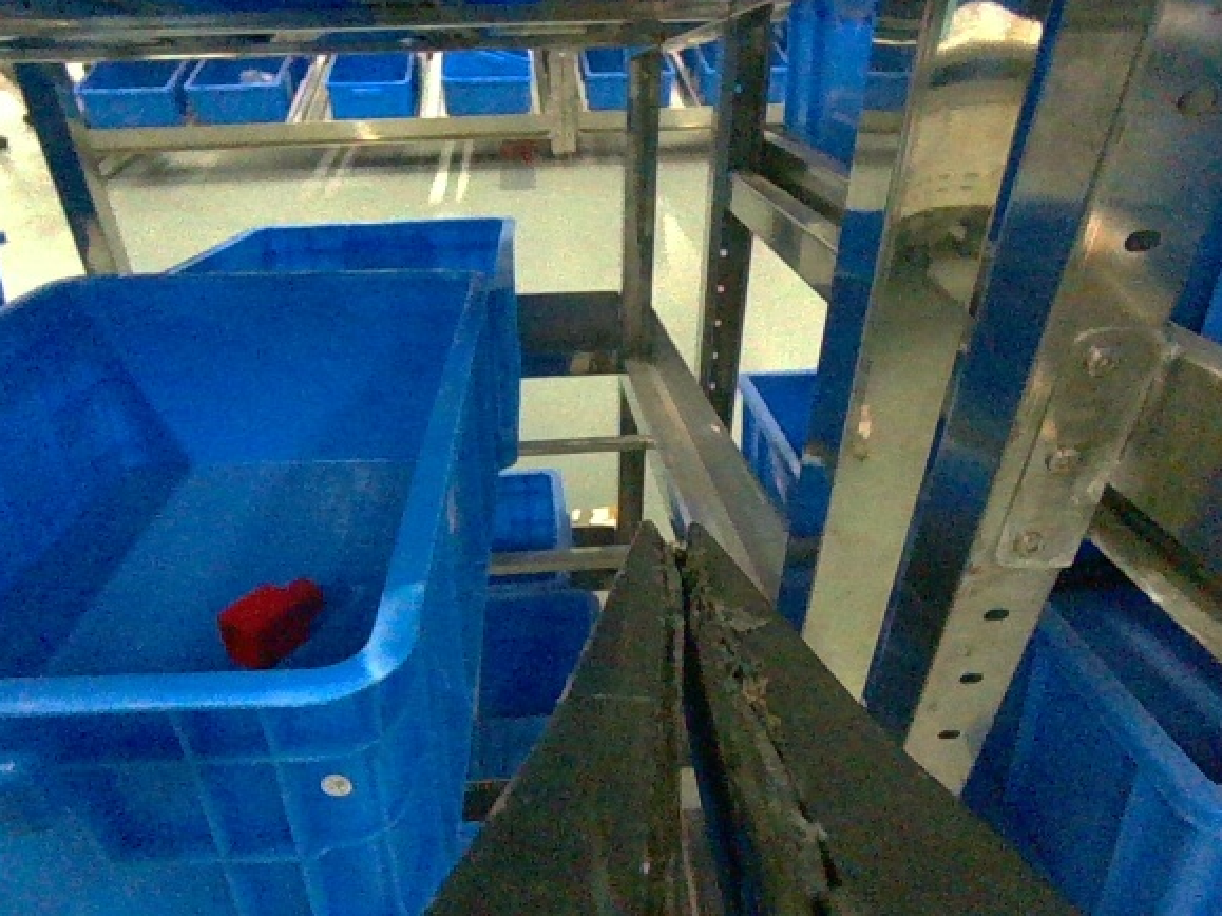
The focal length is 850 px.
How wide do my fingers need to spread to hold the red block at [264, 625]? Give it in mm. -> Roughly 43 mm
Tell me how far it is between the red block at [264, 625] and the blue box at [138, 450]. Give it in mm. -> Roughly 289 mm
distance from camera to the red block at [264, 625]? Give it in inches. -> Roughly 18.9 in
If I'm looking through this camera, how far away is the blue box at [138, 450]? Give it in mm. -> Roughly 685 mm
